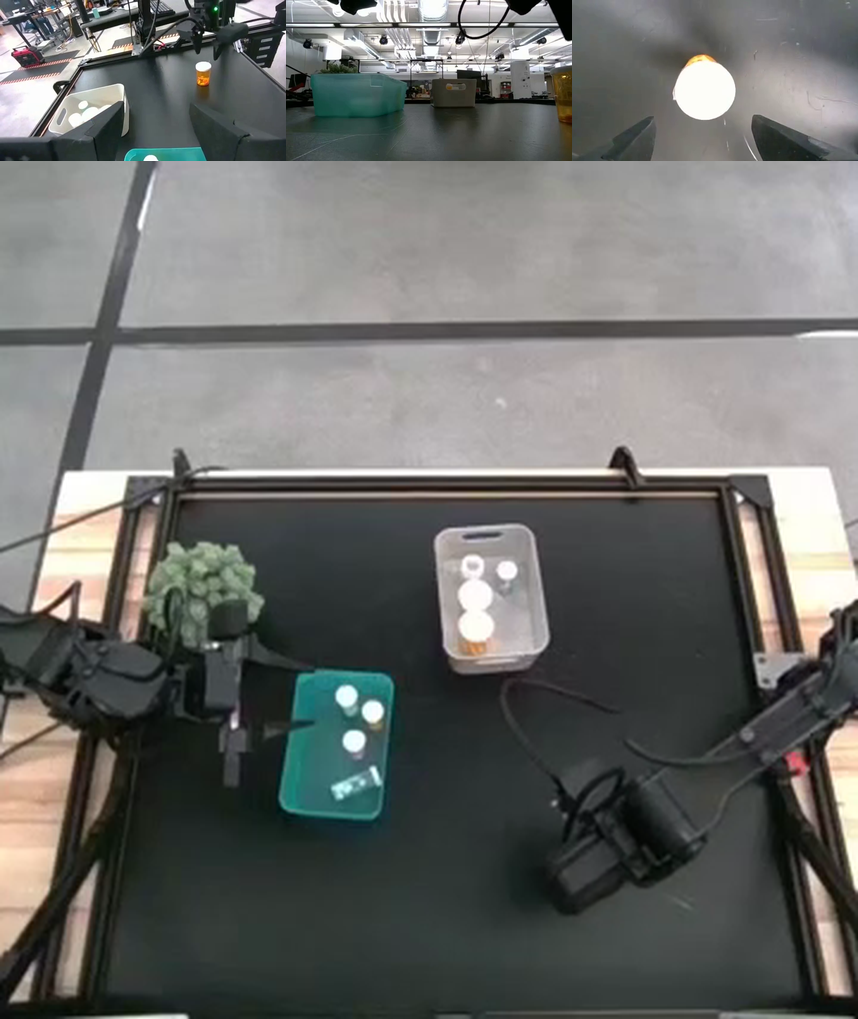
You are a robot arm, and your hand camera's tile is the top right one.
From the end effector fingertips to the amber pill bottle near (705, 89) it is 2.8 centimetres.
